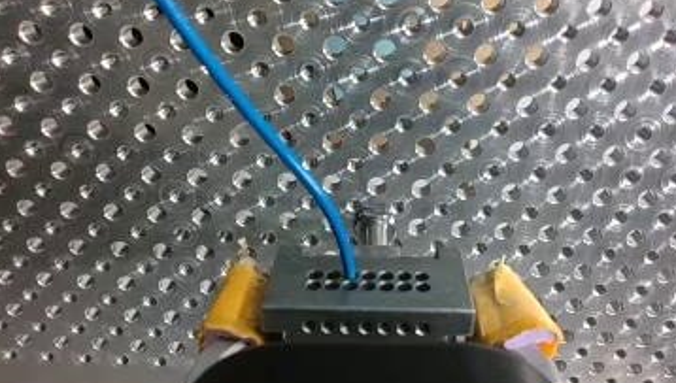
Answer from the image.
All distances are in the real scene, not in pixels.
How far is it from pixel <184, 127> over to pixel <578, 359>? approximately 22.9 centimeters
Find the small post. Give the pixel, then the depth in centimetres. <369, 225>, 25.7 centimeters
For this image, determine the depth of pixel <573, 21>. approximately 21.8 centimeters
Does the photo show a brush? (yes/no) no
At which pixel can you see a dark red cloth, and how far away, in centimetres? I'd need a view that shows the dark red cloth, and this one doesn't.
